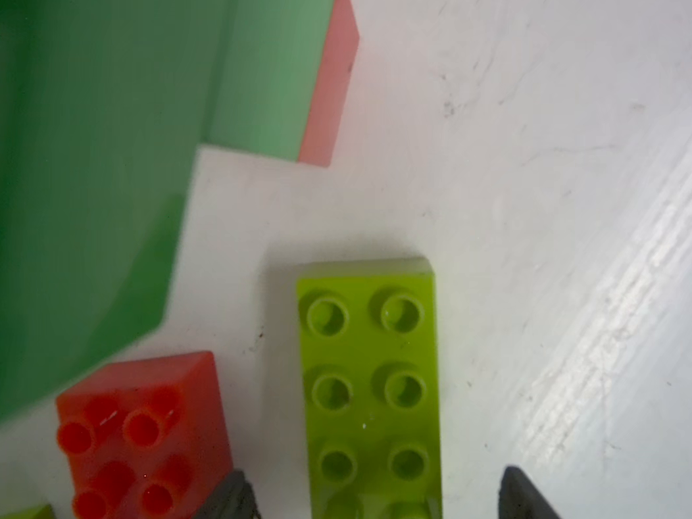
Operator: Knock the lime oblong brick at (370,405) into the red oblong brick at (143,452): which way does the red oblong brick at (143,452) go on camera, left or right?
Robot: left
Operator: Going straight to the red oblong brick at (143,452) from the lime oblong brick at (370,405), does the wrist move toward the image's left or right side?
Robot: left
